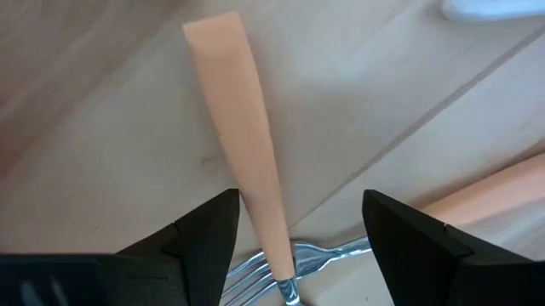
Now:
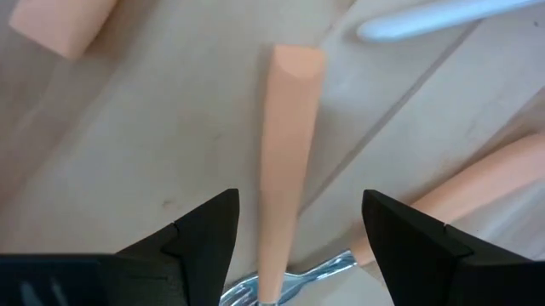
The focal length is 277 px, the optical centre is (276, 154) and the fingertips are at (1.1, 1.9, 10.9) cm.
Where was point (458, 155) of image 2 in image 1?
[503, 154]
